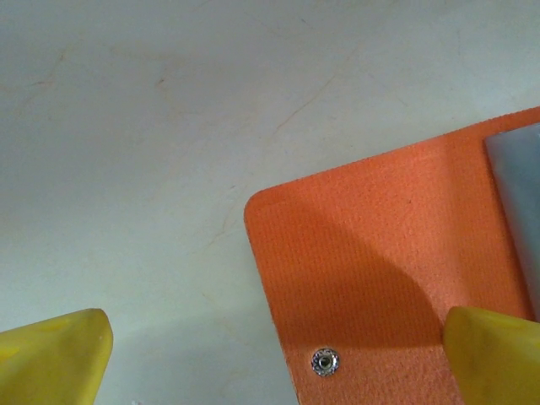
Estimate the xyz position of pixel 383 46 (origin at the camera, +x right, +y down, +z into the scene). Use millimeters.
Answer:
(34, -47, 99)

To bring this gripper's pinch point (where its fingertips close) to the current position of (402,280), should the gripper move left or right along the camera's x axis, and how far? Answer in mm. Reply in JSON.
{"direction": "right", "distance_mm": 36}

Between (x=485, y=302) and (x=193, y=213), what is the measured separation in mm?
96

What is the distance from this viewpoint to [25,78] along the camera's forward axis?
12.8 cm

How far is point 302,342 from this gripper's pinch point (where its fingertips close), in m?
0.009

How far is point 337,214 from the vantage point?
0.299 feet

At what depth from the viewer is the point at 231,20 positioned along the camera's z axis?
0.108 m

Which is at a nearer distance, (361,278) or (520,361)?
(520,361)

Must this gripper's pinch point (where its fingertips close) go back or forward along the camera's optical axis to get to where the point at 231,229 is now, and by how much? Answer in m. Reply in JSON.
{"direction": "forward", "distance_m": 0.024}

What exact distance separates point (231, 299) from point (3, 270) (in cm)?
10.5

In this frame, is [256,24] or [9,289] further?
[9,289]

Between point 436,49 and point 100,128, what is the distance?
0.383ft

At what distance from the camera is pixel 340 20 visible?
101 millimetres

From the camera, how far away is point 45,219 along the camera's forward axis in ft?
0.442

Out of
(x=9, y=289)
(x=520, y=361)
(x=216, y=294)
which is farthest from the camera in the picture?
(x=9, y=289)

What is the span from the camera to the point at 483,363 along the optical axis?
0.253 ft

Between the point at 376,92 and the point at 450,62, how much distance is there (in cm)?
2.2

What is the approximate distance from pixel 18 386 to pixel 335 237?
76 millimetres

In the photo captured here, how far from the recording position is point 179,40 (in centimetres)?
11.3

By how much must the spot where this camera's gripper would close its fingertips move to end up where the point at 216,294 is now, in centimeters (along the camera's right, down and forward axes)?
(-2.1, -0.1, 2.9)

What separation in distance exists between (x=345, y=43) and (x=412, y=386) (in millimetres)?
103

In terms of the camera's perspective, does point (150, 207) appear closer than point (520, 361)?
No

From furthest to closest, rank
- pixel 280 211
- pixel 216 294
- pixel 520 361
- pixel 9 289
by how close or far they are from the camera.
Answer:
pixel 9 289 → pixel 216 294 → pixel 280 211 → pixel 520 361

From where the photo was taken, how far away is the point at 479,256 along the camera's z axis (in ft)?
0.307

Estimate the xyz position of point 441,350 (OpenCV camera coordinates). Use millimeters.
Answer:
(49, 43, 94)

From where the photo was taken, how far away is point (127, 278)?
130 mm

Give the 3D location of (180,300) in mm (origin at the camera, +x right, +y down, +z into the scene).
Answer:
(-34, 38, 126)
